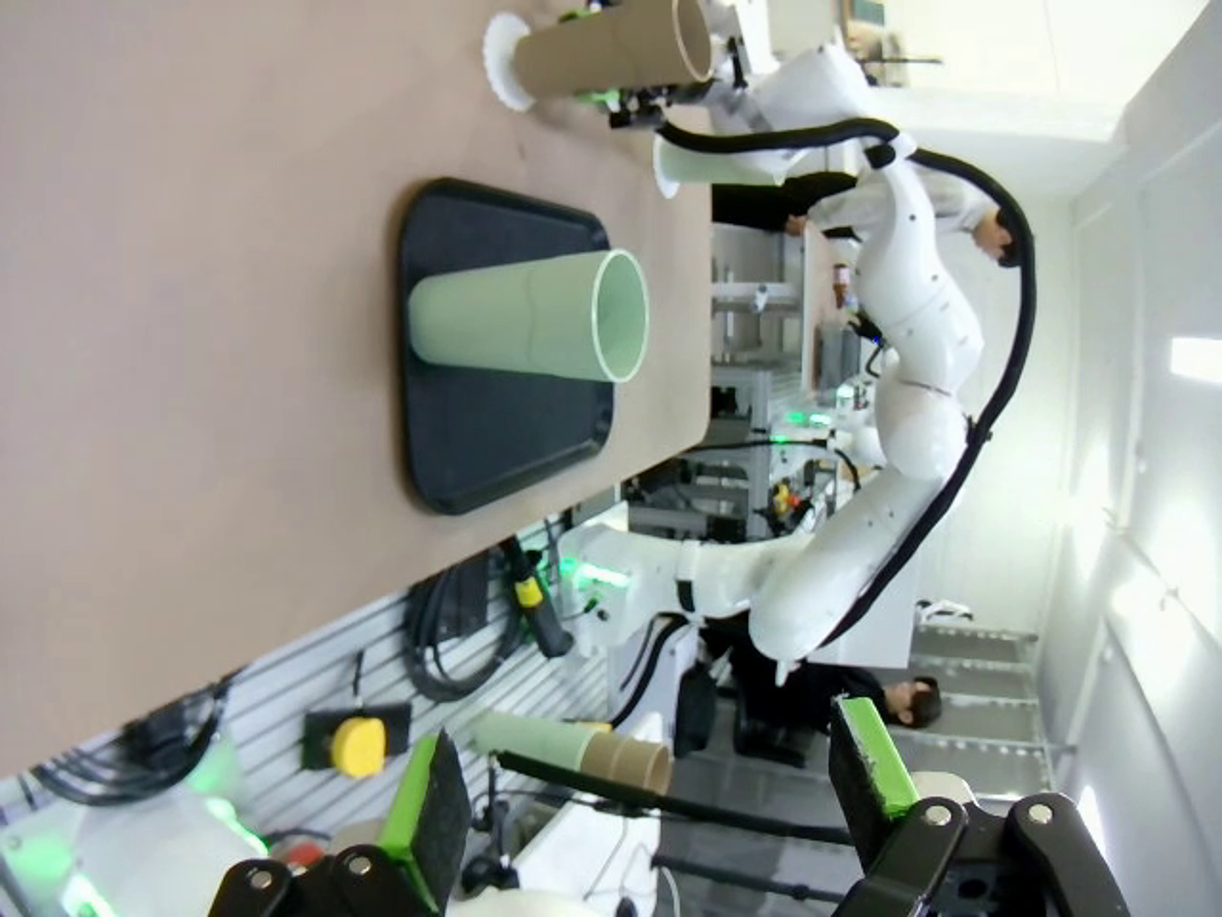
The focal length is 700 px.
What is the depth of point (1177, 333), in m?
2.559
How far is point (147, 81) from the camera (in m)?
0.265
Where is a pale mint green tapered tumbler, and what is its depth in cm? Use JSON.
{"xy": [566, 316], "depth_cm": 41.5}
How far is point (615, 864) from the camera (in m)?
1.139
